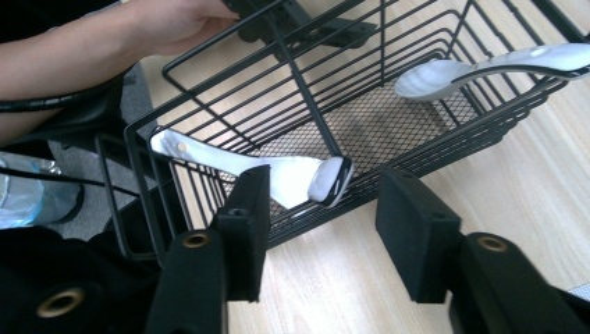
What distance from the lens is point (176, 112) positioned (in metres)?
0.318

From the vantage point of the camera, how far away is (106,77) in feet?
0.940

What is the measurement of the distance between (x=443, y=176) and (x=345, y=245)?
94 mm

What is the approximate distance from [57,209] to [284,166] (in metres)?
1.209

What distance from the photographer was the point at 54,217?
1.064m

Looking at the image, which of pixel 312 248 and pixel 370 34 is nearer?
pixel 370 34

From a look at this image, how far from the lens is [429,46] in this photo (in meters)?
0.244

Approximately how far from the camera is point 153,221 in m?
0.150

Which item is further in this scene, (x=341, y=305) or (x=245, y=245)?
(x=341, y=305)

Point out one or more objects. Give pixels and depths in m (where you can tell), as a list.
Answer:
- white spoon (278, 173): 0.212 m
- longer spoon (445, 74): 0.196 m
- wire basket (306, 105)

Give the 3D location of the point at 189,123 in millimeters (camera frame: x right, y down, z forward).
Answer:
(-107, -45, 310)

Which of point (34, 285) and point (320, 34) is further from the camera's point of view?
point (34, 285)

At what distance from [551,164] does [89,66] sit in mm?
384

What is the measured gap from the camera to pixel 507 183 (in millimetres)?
224

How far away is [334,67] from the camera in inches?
11.05

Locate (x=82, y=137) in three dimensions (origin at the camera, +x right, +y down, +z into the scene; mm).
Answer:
(-269, -38, 382)

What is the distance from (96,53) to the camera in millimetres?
261
